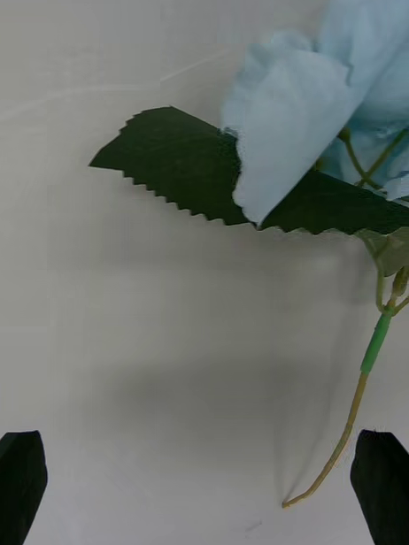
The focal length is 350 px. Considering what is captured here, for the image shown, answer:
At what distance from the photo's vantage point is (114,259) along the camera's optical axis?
14.9cm

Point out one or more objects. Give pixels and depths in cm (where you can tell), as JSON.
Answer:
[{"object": "dark leaf", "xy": [186, 167], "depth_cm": 9.5}, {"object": "pale petals", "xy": [343, 85]}, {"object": "stem", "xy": [366, 375], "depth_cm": 19.2}]

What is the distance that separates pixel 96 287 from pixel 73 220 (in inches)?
1.23

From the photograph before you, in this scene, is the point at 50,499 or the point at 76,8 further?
the point at 50,499

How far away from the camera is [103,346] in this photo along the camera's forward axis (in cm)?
16.5

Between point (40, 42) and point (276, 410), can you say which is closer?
point (40, 42)

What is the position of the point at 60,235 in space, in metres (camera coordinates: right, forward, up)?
(-0.059, 0.141, 0.015)

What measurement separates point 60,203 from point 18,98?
0.039 metres

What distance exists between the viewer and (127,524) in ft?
0.724

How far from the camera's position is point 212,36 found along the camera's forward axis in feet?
0.399

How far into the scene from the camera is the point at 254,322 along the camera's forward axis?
0.173m

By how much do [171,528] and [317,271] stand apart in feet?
0.648

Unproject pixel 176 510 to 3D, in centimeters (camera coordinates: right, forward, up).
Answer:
(-1.8, 22.3, -15.4)

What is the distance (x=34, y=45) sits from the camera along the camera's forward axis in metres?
0.115

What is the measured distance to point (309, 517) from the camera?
249mm

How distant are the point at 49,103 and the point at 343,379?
198mm

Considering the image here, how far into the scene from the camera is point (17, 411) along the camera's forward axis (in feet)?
0.567
